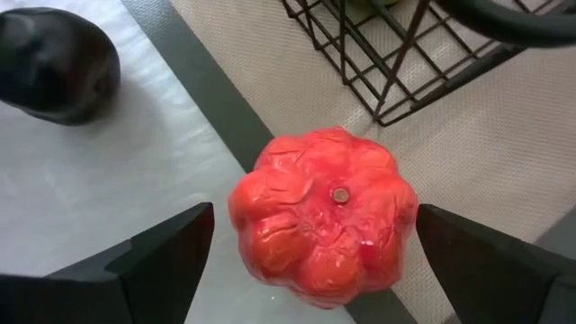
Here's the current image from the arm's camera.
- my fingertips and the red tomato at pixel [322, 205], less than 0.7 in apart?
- yes
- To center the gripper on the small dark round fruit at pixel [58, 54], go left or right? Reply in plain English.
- To center on the small dark round fruit at pixel [58, 54], the arm must translate left.
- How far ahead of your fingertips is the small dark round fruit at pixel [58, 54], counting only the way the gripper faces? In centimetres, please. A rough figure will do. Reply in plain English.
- For the fingertips to be even with the small dark round fruit at pixel [58, 54], the arm must advance 4 cm.
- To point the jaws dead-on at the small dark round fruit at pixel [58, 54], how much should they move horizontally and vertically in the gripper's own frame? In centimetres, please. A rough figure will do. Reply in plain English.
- To line the gripper up with the small dark round fruit at pixel [58, 54] in its own frame, it should move 12 cm left and 6 cm up.
